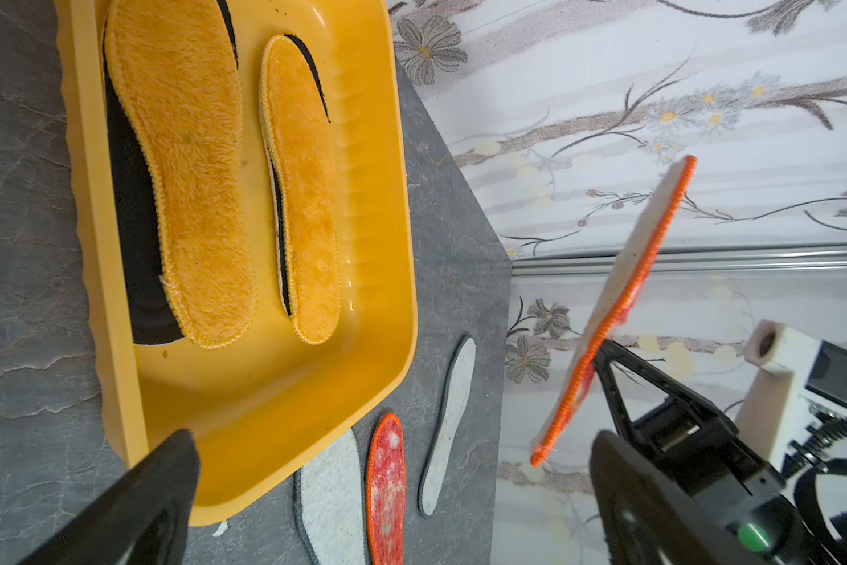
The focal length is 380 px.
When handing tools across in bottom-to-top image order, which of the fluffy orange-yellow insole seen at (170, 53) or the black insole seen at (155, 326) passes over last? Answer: the fluffy orange-yellow insole
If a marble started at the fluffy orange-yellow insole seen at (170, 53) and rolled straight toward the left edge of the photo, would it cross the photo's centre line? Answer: no
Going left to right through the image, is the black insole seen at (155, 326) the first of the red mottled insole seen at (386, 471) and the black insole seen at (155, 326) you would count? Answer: yes
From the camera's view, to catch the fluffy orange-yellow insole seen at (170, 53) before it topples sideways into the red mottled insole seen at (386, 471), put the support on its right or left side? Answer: right
